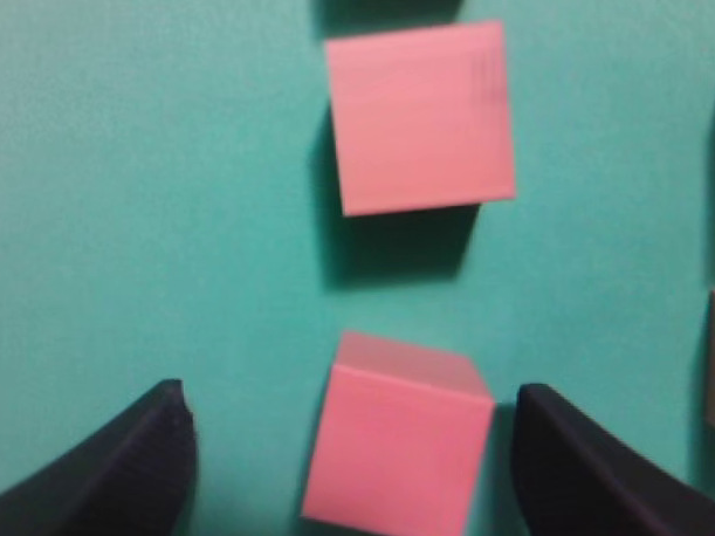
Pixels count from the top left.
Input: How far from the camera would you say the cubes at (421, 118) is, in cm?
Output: 10.6 centimetres.
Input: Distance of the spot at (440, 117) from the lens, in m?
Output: 0.106 metres.
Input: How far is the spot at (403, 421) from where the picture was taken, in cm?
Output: 11.0 centimetres.
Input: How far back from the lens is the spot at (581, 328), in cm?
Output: 13.7 centimetres.
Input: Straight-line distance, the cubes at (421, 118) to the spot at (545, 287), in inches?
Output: 2.1 inches.
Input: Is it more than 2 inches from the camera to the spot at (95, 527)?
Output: Yes.
